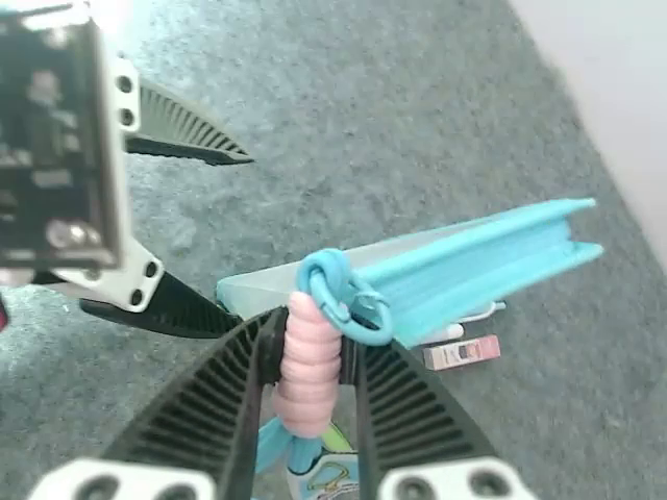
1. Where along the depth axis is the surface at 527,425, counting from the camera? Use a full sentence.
The surface at 527,425 has a depth from the camera of 37.5 centimetres.
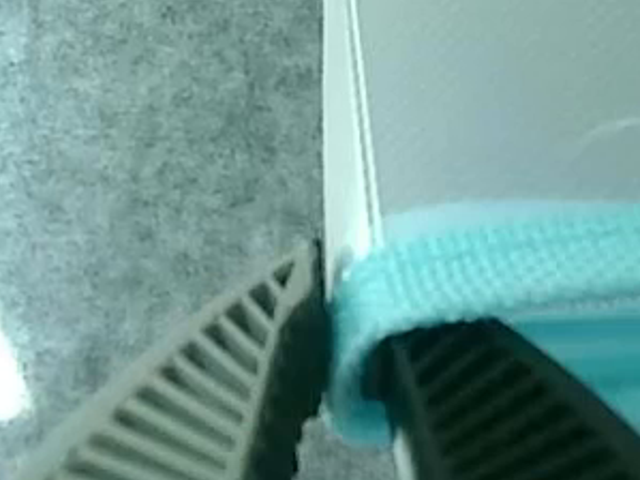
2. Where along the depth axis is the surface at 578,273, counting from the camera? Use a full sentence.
The surface at 578,273 has a depth from the camera of 11.0 centimetres.
